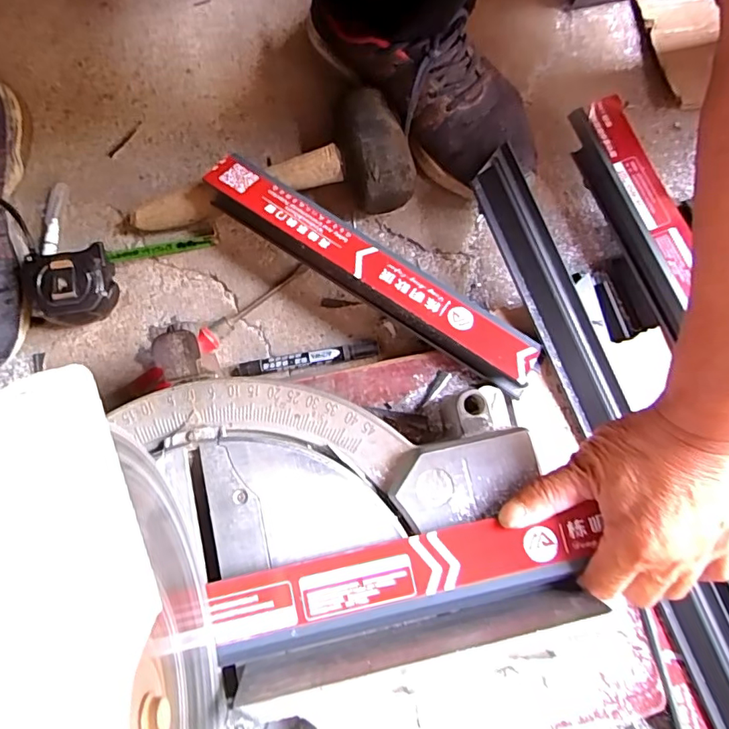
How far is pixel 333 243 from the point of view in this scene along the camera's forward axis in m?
0.450

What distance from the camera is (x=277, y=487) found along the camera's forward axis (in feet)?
1.198

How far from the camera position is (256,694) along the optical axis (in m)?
0.294

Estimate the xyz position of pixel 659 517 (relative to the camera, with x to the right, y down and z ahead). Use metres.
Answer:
(0.171, 0.089, 0.302)

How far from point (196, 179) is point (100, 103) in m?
0.130

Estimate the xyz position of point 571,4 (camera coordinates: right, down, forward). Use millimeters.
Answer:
(218, -379, 548)

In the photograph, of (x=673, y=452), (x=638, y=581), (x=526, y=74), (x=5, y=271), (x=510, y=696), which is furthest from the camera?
(x=526, y=74)

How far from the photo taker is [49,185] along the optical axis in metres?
0.518

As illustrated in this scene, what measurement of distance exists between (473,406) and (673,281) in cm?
22.0

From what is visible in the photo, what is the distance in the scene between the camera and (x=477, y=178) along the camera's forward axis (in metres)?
0.458

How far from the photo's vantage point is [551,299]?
0.443m

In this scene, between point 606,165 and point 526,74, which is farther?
point 526,74

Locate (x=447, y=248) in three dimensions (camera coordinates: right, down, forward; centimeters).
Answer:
(8.1, -11.2, 50.5)

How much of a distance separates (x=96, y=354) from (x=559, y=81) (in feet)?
1.745

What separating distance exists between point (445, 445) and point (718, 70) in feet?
0.839

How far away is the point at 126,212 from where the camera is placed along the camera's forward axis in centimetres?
51.3

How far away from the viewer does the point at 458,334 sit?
1.415ft

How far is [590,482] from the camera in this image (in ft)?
1.080

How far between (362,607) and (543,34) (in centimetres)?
57.7

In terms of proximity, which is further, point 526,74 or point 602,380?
point 526,74

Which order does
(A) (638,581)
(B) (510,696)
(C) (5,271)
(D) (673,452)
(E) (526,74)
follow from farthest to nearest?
(E) (526,74) → (C) (5,271) → (B) (510,696) → (A) (638,581) → (D) (673,452)

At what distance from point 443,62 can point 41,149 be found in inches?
15.80

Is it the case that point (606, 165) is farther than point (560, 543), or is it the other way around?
point (606, 165)
